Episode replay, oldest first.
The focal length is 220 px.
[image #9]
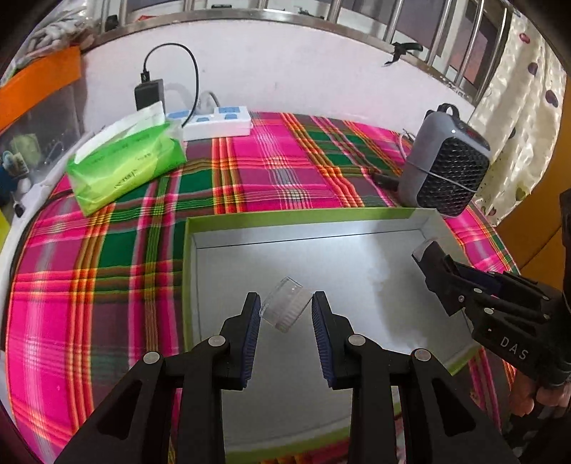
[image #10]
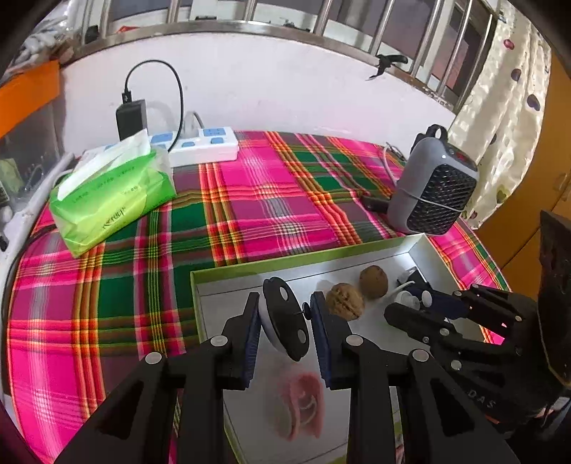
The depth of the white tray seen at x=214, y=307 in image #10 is 15.4cm.
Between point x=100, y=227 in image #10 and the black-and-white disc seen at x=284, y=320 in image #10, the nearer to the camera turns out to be the black-and-white disc seen at x=284, y=320 in image #10.
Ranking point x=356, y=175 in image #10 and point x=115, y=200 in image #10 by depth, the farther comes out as point x=356, y=175 in image #10.
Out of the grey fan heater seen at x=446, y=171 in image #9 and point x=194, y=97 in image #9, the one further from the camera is point x=194, y=97 in image #9.
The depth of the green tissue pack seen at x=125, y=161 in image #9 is 17.4cm.
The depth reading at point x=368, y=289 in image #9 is 16.5cm.
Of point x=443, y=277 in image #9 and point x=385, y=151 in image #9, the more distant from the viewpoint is point x=385, y=151 in image #9.
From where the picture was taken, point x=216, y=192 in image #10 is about 24.0cm away.
